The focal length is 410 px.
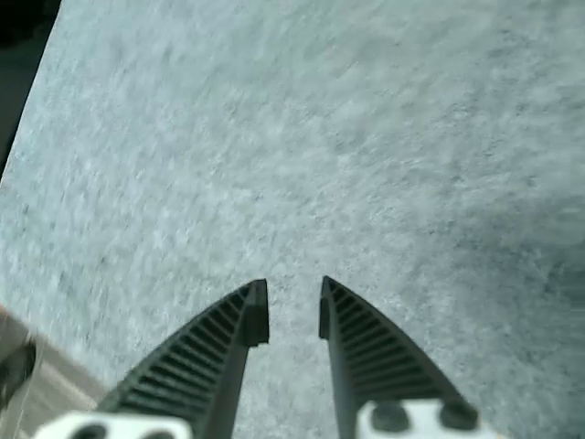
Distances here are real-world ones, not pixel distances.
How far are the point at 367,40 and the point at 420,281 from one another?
139 mm

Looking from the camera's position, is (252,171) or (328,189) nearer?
(328,189)

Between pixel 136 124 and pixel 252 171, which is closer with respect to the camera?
pixel 252 171

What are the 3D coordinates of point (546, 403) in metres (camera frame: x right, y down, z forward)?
(0.108, 0.078, 0.175)

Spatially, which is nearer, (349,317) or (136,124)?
(349,317)

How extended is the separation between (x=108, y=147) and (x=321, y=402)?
0.801ft

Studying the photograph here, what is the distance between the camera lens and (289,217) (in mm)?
245

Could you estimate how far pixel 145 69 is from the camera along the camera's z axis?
1.042 feet

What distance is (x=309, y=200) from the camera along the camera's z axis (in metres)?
0.241

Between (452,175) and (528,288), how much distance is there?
0.207 ft

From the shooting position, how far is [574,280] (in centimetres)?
17.9

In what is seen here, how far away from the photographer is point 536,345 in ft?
0.593

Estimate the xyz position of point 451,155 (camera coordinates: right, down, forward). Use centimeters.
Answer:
(8.1, -3.3, 20.9)

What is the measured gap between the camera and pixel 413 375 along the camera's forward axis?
8.7 cm

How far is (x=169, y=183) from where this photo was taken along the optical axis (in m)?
0.291

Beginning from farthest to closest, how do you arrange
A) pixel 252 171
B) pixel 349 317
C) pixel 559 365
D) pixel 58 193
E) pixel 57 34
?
pixel 57 34
pixel 58 193
pixel 252 171
pixel 559 365
pixel 349 317

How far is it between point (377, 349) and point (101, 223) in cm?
27.4

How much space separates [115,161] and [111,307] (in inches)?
4.33

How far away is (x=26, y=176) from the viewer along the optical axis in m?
0.367

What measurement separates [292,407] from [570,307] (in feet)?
0.476

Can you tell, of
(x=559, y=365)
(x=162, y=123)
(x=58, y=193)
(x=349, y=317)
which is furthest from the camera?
(x=58, y=193)

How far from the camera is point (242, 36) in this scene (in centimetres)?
28.1

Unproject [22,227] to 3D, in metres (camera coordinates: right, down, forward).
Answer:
(-0.232, 0.006, 0.357)
